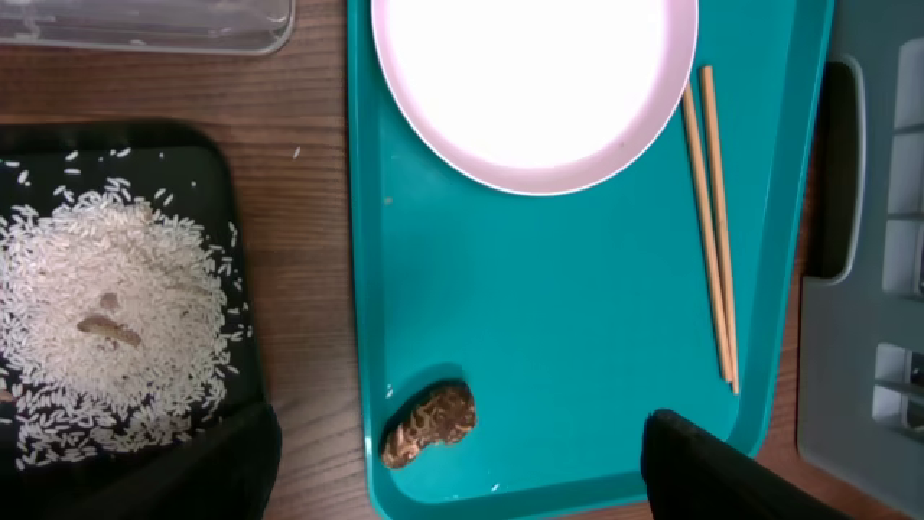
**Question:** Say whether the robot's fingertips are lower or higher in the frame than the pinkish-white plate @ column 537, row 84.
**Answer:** lower

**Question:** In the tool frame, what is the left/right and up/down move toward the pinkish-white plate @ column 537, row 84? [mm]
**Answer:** 45 mm to the right, 44 mm up

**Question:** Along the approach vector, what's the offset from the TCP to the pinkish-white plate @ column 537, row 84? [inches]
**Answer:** approximately 9 in

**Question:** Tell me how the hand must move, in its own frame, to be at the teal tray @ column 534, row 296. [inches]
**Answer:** 2 in to the right, 3 in down, 8 in forward

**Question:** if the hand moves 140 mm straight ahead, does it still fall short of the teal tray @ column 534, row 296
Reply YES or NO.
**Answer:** YES

